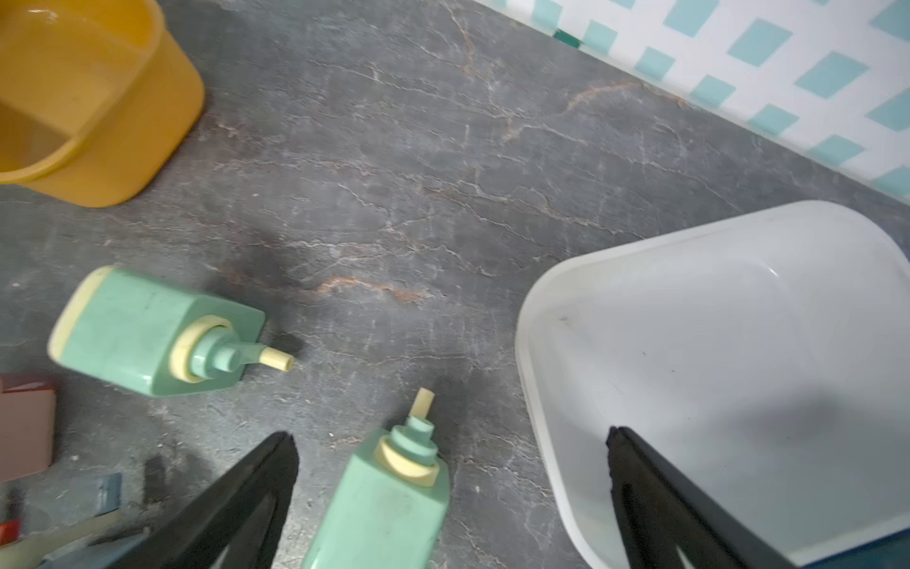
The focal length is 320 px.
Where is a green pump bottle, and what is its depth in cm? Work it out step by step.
Position in the image: (389, 507)
Edge pixels: (344, 470), (445, 516)
Span in pixels = √((445 − 344)² + (516 − 470)²) = 111 px
Physical span ≈ 5.2 cm
Distance from the camera = focal length × physical span / span in pixels = 320 × 5.2 / 111 = 15.0 cm
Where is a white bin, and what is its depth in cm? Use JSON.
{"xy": [737, 320], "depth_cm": 24.7}
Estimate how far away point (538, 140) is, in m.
0.286
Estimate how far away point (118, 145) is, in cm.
23.2
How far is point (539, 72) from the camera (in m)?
0.304
